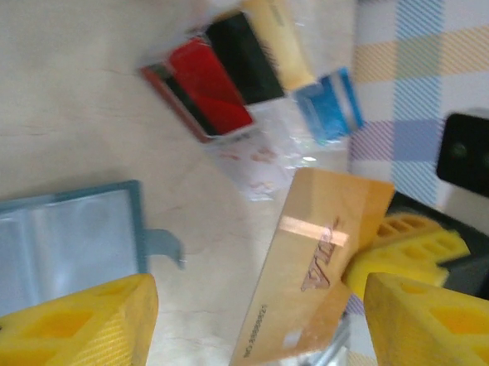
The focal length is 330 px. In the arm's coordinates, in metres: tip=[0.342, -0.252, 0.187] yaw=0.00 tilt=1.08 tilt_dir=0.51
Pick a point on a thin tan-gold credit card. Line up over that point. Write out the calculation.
Thin tan-gold credit card: pixel (324, 258)
Spot straight below the gripper: (11, 233)
Error right in the picture ≈ 0.045 m
Error up in the picture ≈ -0.001 m
Picture right, in the arm's axes = (cos(yaw), sin(yaw)) = (cos(0.00), sin(0.00)) = (1.000, 0.000)
Picture up, in the arm's axes = (-sin(yaw), cos(yaw)) = (0.000, 1.000)
Move = error right × picture right + error up × picture up = 0.045 × (1.000, 0.000) + (-0.001) × (0.000, 1.000) = (0.045, -0.001) m
Goal = tip + move = (0.342, -0.252) + (0.045, -0.001) = (0.387, -0.253) m
Length of the move = √(0.045² + (-0.001)²) = 0.045 m
Lined up already (within 0.02 m)? 0.045 ≥ 0.02, so no
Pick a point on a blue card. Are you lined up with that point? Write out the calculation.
Blue card: pixel (330, 105)
Spot straight below the gripper: (11, 233)
Error right in the picture ≈ 0.242 m
Error up in the picture ≈ 0.097 m
Picture right, in the arm's axes = (cos(yaw), sin(yaw)) = (cos(0.00), sin(0.00)) = (1.000, 0.000)
Picture up, in the arm's axes = (-sin(yaw), cos(yaw)) = (0.000, 1.000)
Move = error right × picture right + error up × picture up = 0.242 × (1.000, 0.000) + 0.097 × (0.000, 1.000) = (0.242, 0.097) m
Goal = tip + move = (0.342, -0.252) + (0.242, 0.097) = (0.584, -0.155) m
Length of the move = √(0.242² + 0.097²) = 0.261 m
Lined up (within 0.02 m)? 0.261 ≥ 0.02, so no
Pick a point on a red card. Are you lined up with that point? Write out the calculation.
Red card: pixel (208, 84)
Spot straight below the gripper: (11, 233)
Error right in the picture ≈ 0.121 m
Error up in the picture ≈ 0.101 m
Picture right, in the arm's axes = (cos(yaw), sin(yaw)) = (cos(0.00), sin(0.00)) = (1.000, 0.000)
Picture up, in the arm's axes = (-sin(yaw), cos(yaw)) = (0.000, 1.000)
Move = error right × picture right + error up × picture up = 0.121 × (1.000, 0.000) + 0.101 × (0.000, 1.000) = (0.121, 0.101) m
Goal = tip + move = (0.342, -0.252) + (0.121, 0.101) = (0.463, -0.151) m
Length of the move = √(0.121² + 0.101²) = 0.158 m
Lined up (within 0.02 m)? 0.158 ≥ 0.02, so no
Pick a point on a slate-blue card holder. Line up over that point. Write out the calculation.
Slate-blue card holder: pixel (64, 243)
Spot straight below the gripper: (11, 233)
Error right in the picture ≈ 0.028 m
Error up in the picture ≈ -0.011 m
Picture right, in the arm's axes = (cos(yaw), sin(yaw)) = (cos(0.00), sin(0.00)) = (1.000, 0.000)
Picture up, in the arm's axes = (-sin(yaw), cos(yaw)) = (0.000, 1.000)
Move = error right × picture right + error up × picture up = 0.028 × (1.000, 0.000) + (-0.011) × (0.000, 1.000) = (0.028, -0.011) m
Goal = tip + move = (0.342, -0.252) + (0.028, -0.011) = (0.370, -0.263) m
Length of the move = √(0.028² + (-0.011)²) = 0.030 m
Lined up already (within 0.02 m)? 0.030 ≥ 0.02, so no
